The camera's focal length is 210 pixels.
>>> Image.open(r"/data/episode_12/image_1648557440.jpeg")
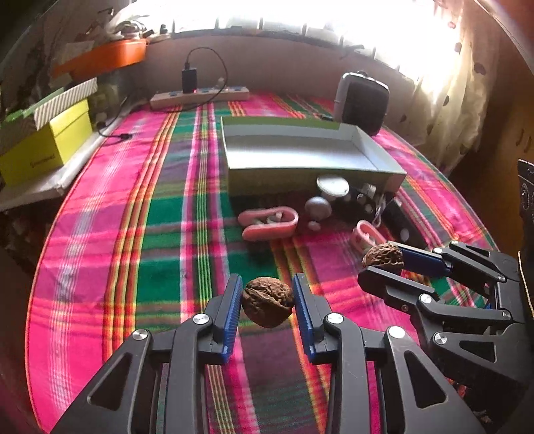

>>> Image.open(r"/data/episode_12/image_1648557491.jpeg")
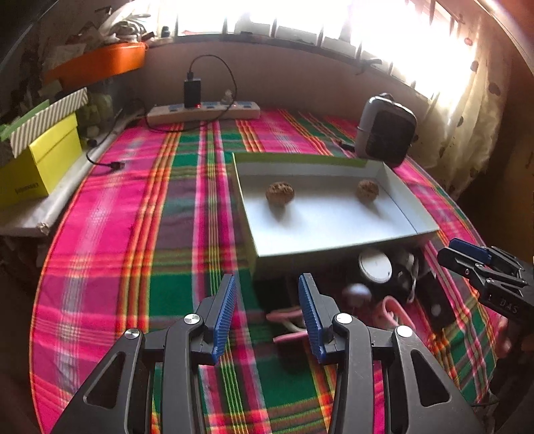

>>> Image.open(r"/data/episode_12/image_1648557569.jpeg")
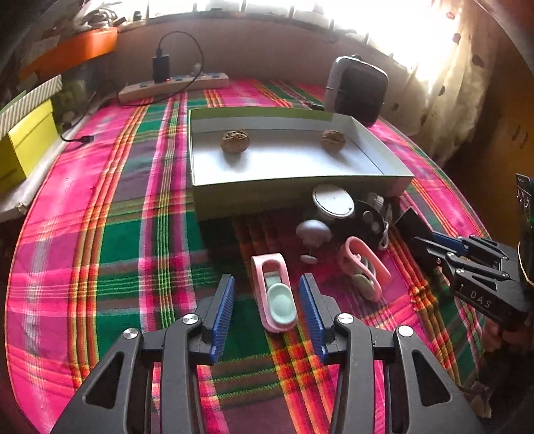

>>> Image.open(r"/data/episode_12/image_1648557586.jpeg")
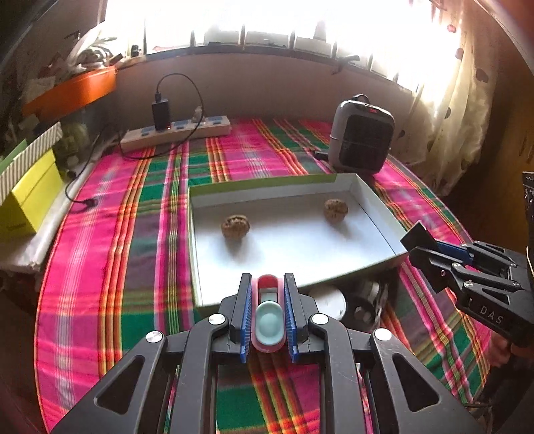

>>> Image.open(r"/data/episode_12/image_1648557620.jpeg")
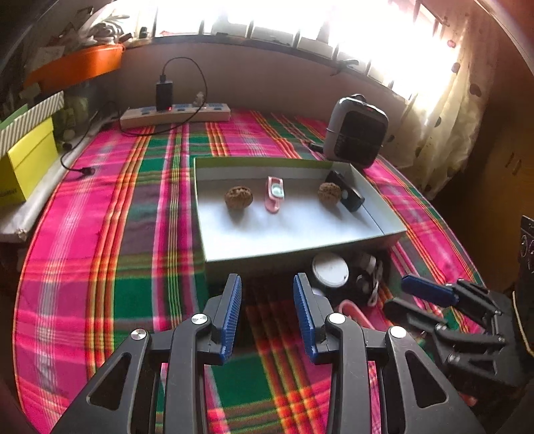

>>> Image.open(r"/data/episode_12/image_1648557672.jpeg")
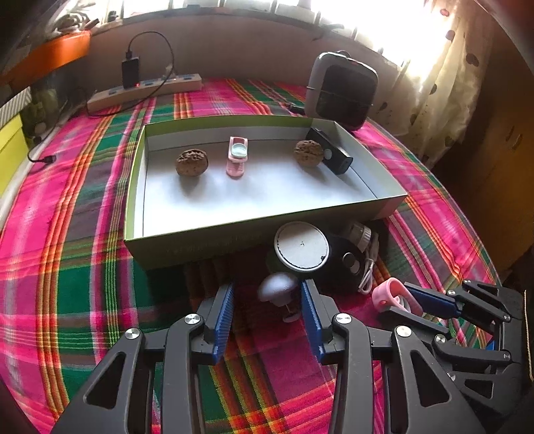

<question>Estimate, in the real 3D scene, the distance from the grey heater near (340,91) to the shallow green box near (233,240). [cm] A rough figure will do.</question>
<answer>30</answer>
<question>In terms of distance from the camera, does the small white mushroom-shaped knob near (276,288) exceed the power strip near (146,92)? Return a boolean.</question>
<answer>False</answer>
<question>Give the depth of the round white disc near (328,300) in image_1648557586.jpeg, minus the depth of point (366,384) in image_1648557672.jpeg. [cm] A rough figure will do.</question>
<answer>11</answer>
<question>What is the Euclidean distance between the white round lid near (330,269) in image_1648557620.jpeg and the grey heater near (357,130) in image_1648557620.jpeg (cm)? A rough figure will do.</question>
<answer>29</answer>
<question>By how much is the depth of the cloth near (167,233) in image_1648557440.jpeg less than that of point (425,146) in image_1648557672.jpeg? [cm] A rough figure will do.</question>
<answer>45</answer>
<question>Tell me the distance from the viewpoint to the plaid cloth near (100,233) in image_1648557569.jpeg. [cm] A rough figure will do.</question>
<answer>13</answer>
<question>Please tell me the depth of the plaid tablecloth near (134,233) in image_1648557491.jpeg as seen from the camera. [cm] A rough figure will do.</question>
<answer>17</answer>
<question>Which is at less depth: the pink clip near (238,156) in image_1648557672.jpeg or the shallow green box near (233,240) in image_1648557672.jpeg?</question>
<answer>shallow green box</answer>
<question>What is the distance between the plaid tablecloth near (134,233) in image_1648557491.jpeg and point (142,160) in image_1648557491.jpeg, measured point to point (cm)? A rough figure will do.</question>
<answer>15</answer>
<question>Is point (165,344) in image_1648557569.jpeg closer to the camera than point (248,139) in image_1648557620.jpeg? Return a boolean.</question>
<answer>True</answer>
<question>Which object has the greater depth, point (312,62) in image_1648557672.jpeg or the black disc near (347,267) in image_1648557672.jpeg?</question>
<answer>point (312,62) in image_1648557672.jpeg</answer>
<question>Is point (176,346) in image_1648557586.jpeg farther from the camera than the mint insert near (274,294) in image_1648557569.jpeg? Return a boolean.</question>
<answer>False</answer>
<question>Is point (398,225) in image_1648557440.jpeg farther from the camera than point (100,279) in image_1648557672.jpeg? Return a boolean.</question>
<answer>True</answer>
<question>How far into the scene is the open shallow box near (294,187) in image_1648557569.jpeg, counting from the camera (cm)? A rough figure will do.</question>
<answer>15</answer>
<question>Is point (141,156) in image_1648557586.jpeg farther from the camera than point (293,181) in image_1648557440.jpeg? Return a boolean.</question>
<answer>True</answer>
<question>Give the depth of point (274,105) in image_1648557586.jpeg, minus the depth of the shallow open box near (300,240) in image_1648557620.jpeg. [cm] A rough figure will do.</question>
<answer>31</answer>
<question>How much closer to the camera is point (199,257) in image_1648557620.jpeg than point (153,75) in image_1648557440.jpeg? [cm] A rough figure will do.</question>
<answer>26</answer>
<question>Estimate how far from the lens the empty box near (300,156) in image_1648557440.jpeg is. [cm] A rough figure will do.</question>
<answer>27</answer>
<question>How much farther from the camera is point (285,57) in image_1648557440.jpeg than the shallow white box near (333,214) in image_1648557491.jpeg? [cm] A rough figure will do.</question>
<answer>26</answer>
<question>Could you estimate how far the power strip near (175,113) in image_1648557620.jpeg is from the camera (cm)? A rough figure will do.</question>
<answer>36</answer>
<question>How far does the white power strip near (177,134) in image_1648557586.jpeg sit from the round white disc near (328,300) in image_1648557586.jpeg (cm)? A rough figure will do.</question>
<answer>42</answer>
